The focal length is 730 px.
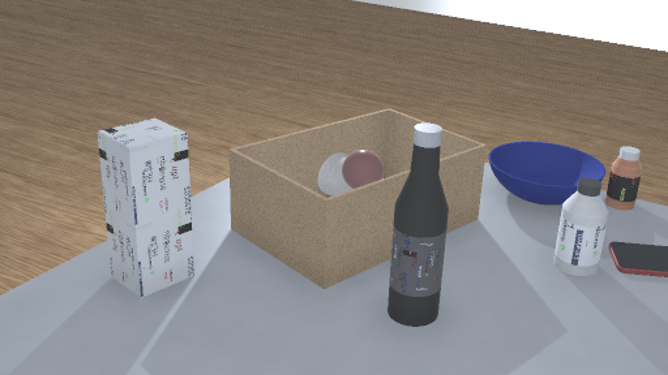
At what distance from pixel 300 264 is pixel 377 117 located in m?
0.323

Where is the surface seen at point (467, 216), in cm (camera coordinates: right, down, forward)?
(19.7, 4.3, 106.3)

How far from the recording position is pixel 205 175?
279.8 centimetres

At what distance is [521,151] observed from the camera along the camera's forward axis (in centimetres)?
123.0

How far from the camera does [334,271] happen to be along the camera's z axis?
2.973ft

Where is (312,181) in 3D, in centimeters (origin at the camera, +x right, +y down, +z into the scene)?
(-3.1, -0.9, 110.5)

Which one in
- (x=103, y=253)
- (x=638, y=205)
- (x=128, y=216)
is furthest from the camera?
(x=638, y=205)

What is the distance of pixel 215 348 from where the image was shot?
31.42 inches

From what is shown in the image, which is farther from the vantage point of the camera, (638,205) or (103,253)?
(638,205)

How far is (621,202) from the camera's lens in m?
1.120

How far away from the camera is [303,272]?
36.61 inches

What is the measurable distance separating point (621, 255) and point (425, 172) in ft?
1.238

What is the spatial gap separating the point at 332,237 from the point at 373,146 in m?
0.320

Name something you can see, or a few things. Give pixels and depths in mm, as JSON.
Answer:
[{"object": "bottle", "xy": [419, 235], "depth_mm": 787}, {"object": "box", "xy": [148, 205], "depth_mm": 844}]

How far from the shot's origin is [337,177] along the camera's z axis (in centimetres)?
103.8

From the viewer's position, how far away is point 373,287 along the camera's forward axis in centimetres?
91.0

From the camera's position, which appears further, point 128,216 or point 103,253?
point 103,253

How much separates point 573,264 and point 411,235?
0.912 feet
